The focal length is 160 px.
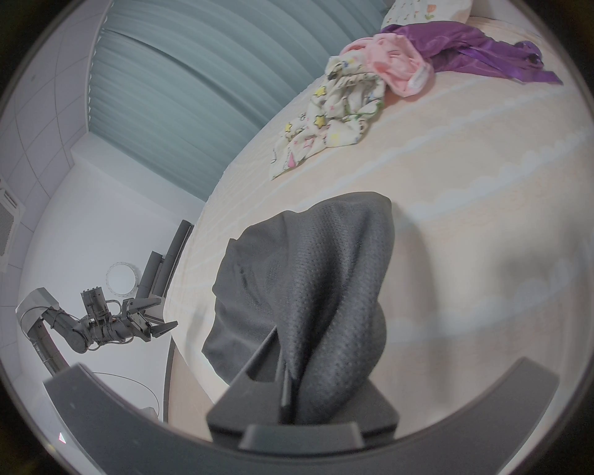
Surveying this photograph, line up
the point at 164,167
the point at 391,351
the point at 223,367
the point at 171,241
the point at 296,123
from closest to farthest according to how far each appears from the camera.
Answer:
1. the point at 391,351
2. the point at 223,367
3. the point at 296,123
4. the point at 164,167
5. the point at 171,241

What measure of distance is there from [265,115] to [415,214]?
1.69 m

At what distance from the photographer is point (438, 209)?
91mm

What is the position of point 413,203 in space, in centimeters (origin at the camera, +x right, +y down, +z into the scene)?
(9.2, -2.7, 10.8)

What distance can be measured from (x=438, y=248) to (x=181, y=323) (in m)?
0.62

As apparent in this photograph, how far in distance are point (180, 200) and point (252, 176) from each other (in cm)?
241.7

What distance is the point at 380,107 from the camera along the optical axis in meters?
0.18

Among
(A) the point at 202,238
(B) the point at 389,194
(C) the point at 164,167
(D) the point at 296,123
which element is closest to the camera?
(B) the point at 389,194

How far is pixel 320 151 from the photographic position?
0.24m

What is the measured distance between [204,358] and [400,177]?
15.26 inches

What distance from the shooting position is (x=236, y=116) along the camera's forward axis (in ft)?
4.23

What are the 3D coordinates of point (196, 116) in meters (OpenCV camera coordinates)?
(-1.050, -1.279, 1.259)

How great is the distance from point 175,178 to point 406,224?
288.8cm

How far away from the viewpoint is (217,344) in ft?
0.61

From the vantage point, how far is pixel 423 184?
0.347 feet

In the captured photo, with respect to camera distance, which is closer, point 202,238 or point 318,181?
point 318,181

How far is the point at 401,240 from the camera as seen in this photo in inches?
4.12

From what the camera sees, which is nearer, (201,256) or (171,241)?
(201,256)

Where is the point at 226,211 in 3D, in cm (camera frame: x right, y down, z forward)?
(-24.3, -9.1, 52.8)

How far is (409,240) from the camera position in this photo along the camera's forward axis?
0.10 m

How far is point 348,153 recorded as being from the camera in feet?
0.63

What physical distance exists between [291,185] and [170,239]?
2843 mm
